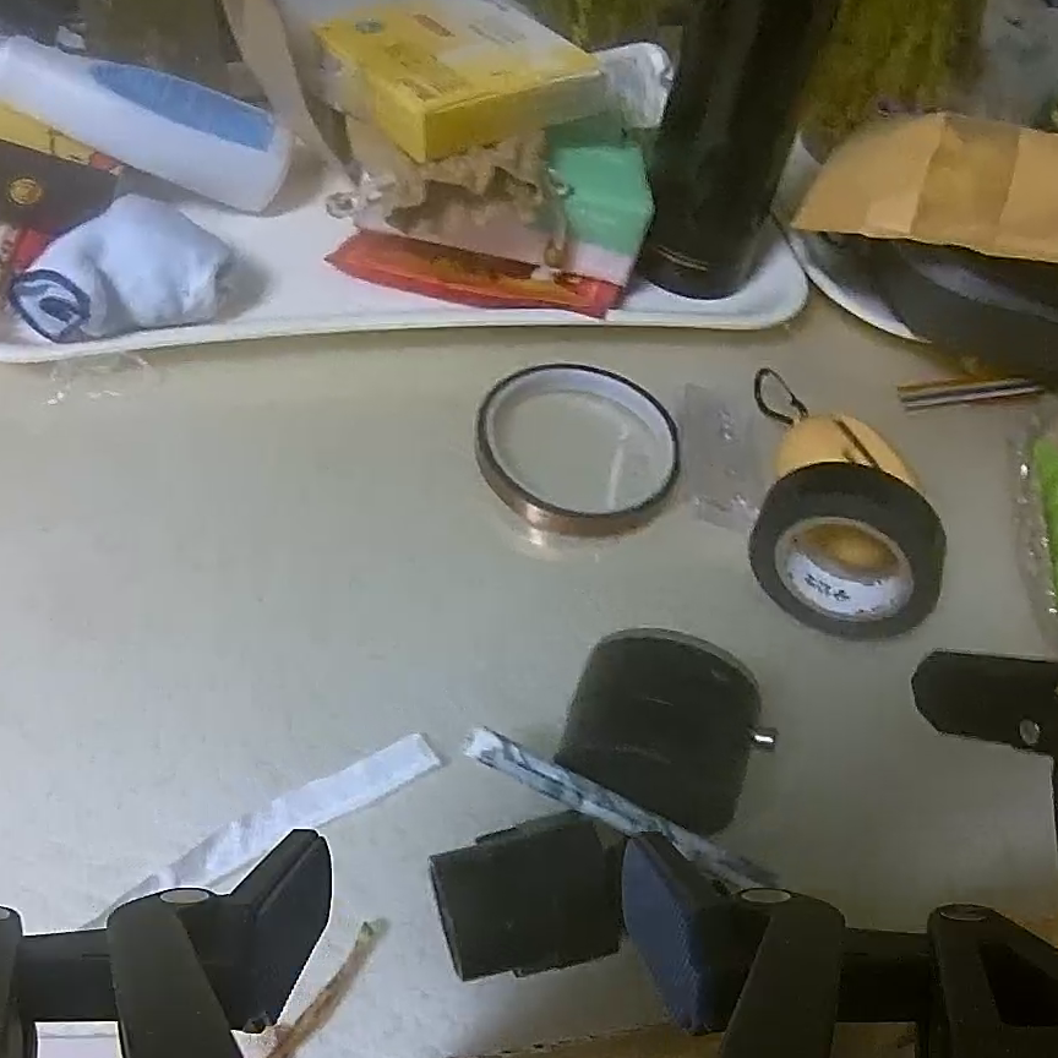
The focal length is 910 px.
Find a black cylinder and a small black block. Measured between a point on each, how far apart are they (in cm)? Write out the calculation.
Black cylinder: pixel (658, 723), depth ≈ 25.4 cm
Small black block: pixel (522, 912), depth ≈ 23.7 cm
Difference in the image plane ≈ 6.3 cm
Depth difference = 25.4 - 23.7 = 1.7 cm
Straight-line distance = √(difference in the image plane² + depth difference²) = √(6.3² + 1.7²) = 6.5 cm
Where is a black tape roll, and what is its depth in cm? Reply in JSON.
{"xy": [847, 554], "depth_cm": 32.4}
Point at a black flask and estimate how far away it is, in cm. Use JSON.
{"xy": [754, 63], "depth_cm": 32.4}
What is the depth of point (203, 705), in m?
0.30
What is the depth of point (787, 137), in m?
0.36
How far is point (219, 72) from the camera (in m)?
0.42
